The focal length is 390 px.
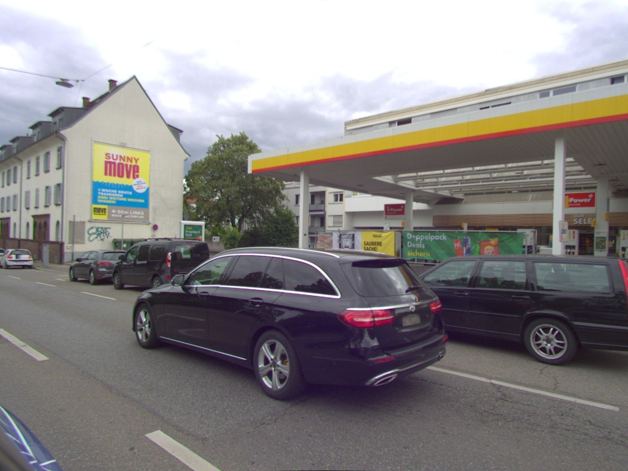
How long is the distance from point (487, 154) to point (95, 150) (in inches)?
1276

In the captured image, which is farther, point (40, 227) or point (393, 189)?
point (40, 227)

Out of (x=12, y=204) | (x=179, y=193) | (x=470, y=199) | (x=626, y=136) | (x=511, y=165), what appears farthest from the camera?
(x=12, y=204)

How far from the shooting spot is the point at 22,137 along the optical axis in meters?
46.1

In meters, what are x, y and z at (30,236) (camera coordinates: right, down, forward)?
(-28.93, 0.05, 40.96)

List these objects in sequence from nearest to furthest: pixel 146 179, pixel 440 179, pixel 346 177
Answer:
pixel 346 177
pixel 440 179
pixel 146 179

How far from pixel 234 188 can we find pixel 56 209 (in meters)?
15.5

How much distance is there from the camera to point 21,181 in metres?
43.7

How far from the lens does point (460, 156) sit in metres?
15.4

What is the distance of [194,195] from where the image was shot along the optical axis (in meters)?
39.9

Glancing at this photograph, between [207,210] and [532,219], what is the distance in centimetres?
2910

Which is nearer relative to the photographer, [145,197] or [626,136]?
[626,136]

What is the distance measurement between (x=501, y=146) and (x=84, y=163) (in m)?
33.2

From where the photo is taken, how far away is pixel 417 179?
21.0 m

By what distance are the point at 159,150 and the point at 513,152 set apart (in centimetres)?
3338

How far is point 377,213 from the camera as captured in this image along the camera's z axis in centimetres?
3815

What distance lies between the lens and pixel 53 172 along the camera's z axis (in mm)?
35744

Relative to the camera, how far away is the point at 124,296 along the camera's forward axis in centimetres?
1137

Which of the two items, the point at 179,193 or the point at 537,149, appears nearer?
the point at 537,149

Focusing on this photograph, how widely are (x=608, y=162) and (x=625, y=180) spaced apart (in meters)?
5.31

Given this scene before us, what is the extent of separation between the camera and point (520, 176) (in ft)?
64.8

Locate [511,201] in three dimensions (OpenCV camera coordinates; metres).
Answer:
(13.71, -2.27, 26.69)

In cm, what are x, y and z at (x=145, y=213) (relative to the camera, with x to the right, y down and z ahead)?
(-1593, -203, 3767)
